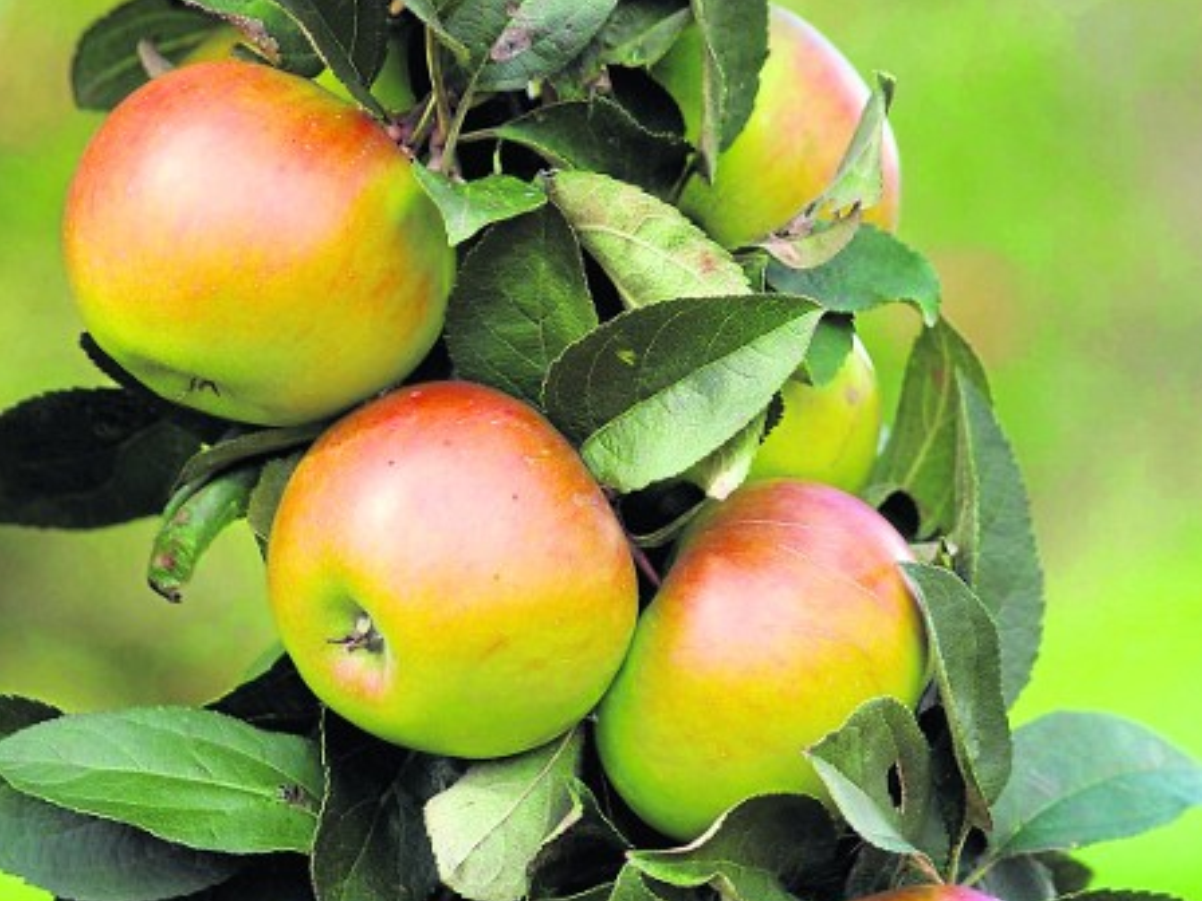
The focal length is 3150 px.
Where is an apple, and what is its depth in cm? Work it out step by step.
Position in the image: (253, 245)
Endpoints: (87, 151), (430, 344)
Size in pixels = √((430 − 87)² + (344 − 151)²) = 394 px
Physical size ≈ 7.2 cm
Depth = focal length × physical size / size in pixels = 3150 × 7.2 / 394 = 57.6 cm
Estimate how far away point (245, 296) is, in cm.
56.8
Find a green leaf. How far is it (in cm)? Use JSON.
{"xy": [20, 816], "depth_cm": 59.8}
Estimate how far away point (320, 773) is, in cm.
60.1
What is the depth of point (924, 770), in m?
0.579
